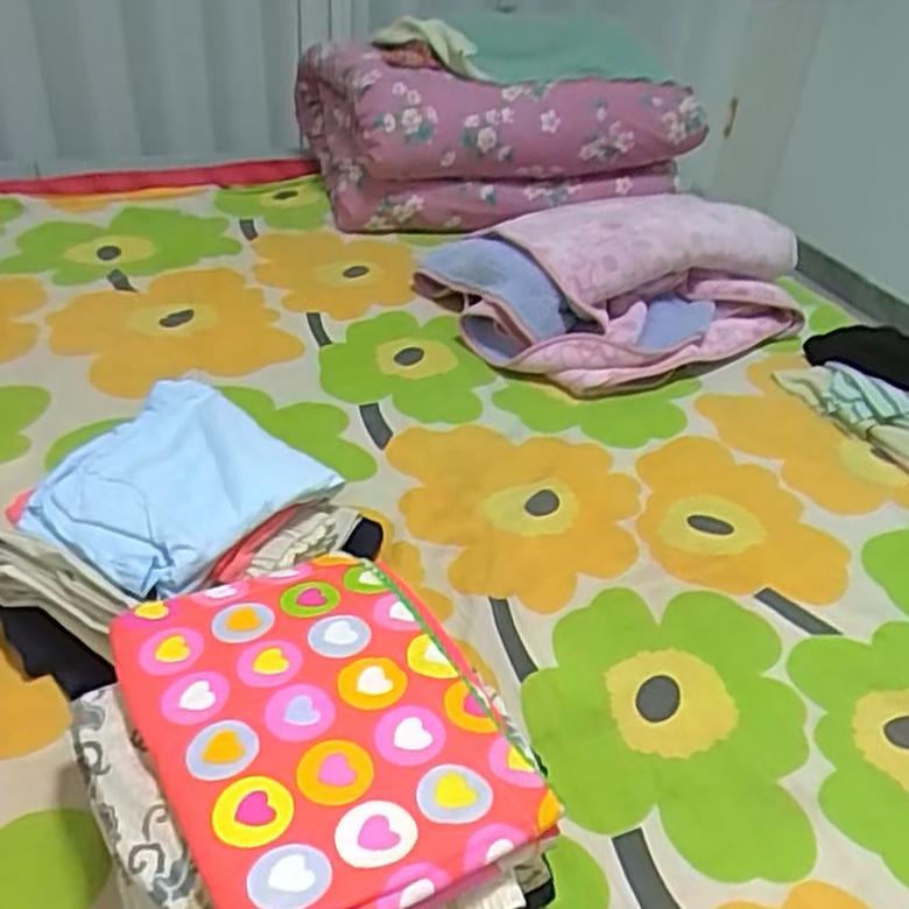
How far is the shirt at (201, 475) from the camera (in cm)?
82.2
